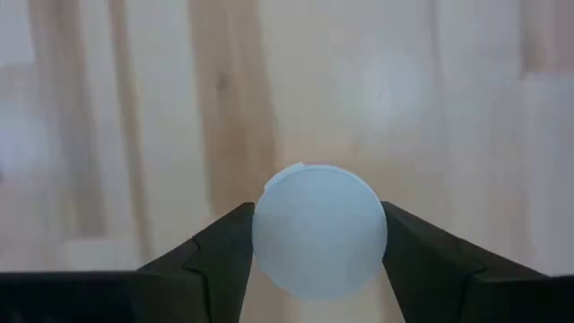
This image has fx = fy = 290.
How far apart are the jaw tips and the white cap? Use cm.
1.5 cm.
